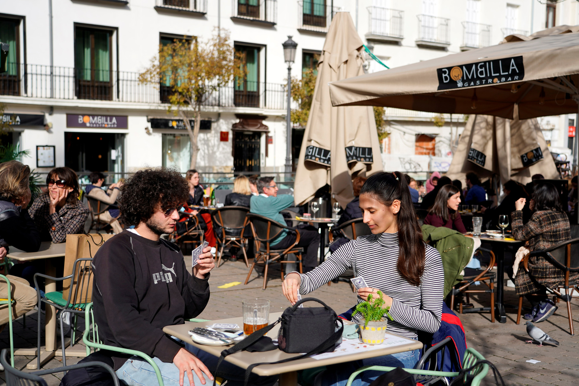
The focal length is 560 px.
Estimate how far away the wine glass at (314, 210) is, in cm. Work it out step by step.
Endpoints: (314, 201), (314, 218)
Physical size: about 23.4 cm
Apparent size = 218 - 201 = 17 px
Distance from the camera = focal length * physical size / apparent size = 560 * 23.4 / 17 = 770.8 cm
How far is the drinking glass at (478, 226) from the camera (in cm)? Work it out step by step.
Endpoints: (477, 216), (477, 235)
Physical size: about 21.8 cm
Apparent size = 235 - 216 = 19 px
Distance from the camera = focal length * physical size / apparent size = 560 * 21.8 / 19 = 642.5 cm
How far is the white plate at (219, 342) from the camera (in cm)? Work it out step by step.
Endpoints: (191, 336), (243, 338)
Physical size: about 22.3 cm
Apparent size = sqrt((243 - 191)^2 + (338 - 336)^2) = 52 px
Distance from the camera = focal length * physical size / apparent size = 560 * 22.3 / 52 = 240.2 cm
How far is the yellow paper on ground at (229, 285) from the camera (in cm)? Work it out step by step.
Endpoints: (218, 287), (241, 282)
Physical size: about 31.3 cm
Apparent size = sqrt((241 - 218)^2 + (287 - 282)^2) = 24 px
Distance from the camera = focal length * physical size / apparent size = 560 * 31.3 / 24 = 730.3 cm
